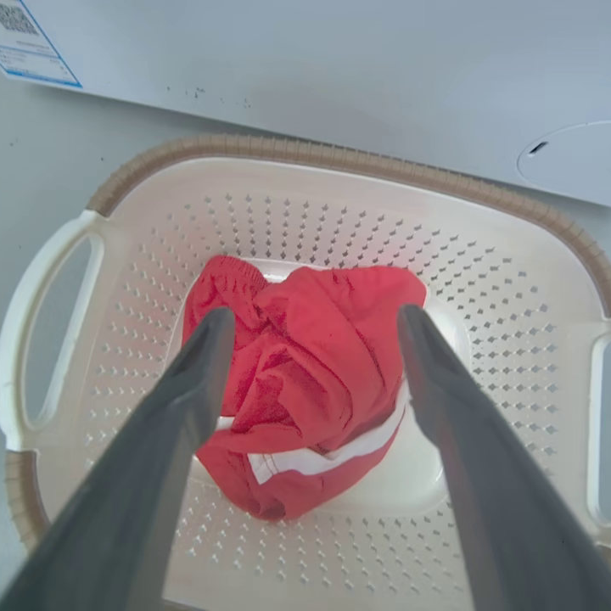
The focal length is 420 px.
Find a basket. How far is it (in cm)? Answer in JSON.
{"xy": [378, 182], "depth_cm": 23.7}
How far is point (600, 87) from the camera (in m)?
0.244
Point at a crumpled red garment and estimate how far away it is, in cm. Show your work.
Position in the image: (303, 372)
Edges: (291, 518), (307, 267)
Span in the image = sqrt((307 - 291)^2 + (518 - 267)^2) = 252 px
True span ≈ 17.8 cm
Distance = focal length * true span / span in the image = 420 * 17.8 / 252 = 29.7 cm
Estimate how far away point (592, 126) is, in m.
0.278
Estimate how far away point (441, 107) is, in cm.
29.0
